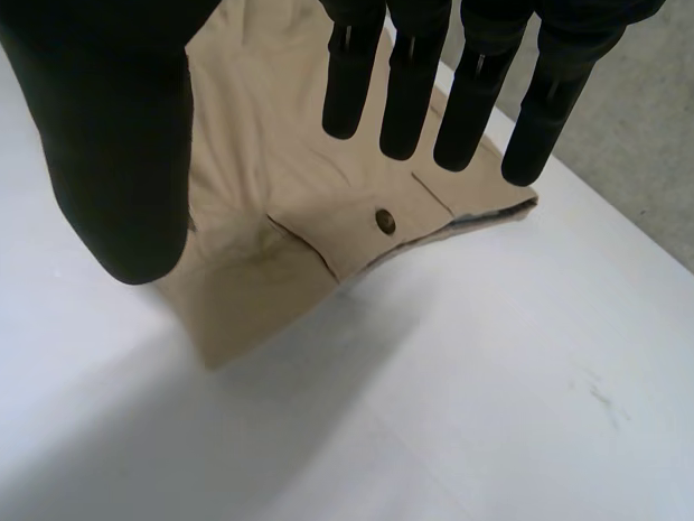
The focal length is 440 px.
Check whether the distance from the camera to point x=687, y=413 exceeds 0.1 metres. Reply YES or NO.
YES
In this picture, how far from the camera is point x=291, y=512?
18 centimetres
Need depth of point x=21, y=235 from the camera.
19 centimetres
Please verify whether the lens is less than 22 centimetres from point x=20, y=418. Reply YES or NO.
YES
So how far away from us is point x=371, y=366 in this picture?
24 centimetres
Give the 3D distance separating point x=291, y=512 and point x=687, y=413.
36 centimetres
